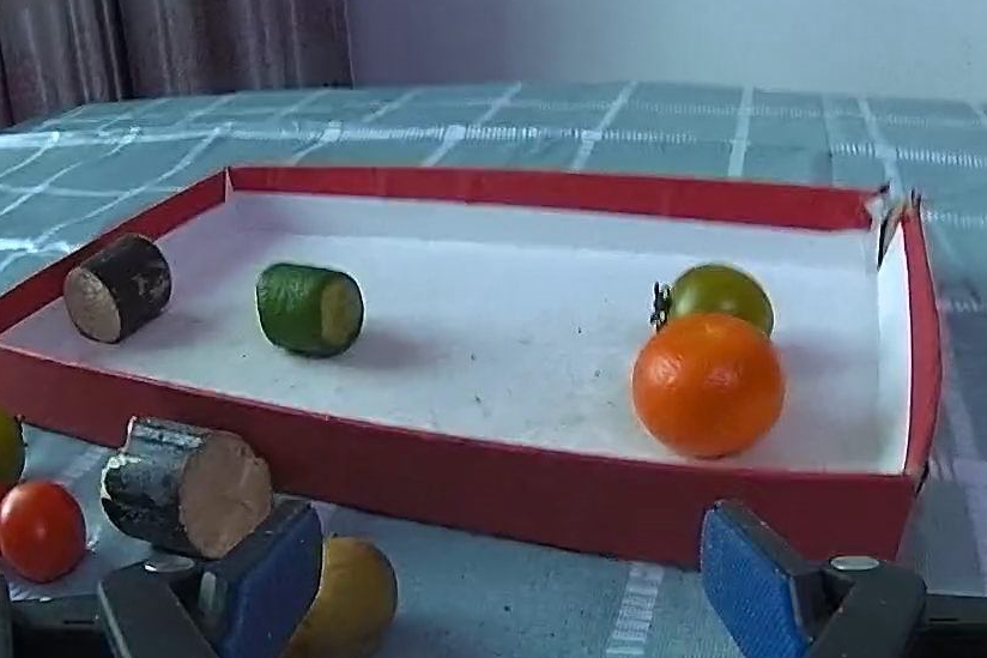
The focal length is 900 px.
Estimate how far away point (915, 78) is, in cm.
102.3
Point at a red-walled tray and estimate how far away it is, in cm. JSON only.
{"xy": [446, 471], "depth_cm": 21.4}
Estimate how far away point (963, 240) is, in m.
0.38
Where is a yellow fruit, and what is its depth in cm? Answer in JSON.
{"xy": [350, 599], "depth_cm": 17.9}
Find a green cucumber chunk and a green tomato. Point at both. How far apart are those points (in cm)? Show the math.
Green cucumber chunk: pixel (308, 309), depth: about 30.0 cm
Green tomato: pixel (721, 294), depth: about 27.8 cm
Offset across the image: about 13.5 cm
Depth offset = 30.0 - 27.8 = 2.2 cm
Distance = sqrt(offset across the image^2 + depth offset^2) = sqrt(13.5^2 + 2.2^2) = 13.7 cm
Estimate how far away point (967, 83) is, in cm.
98.9
